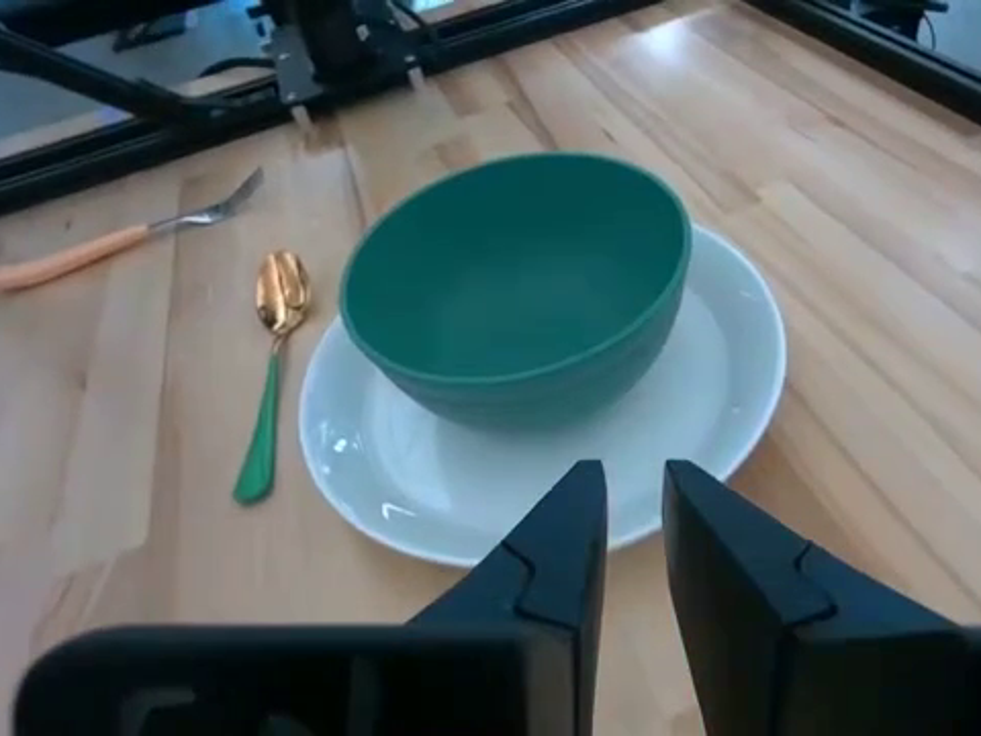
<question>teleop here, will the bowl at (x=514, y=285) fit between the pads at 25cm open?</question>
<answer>yes</answer>
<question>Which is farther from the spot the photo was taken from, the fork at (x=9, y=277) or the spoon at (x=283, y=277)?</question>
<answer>the fork</answer>
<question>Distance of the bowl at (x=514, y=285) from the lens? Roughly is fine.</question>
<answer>35cm</answer>
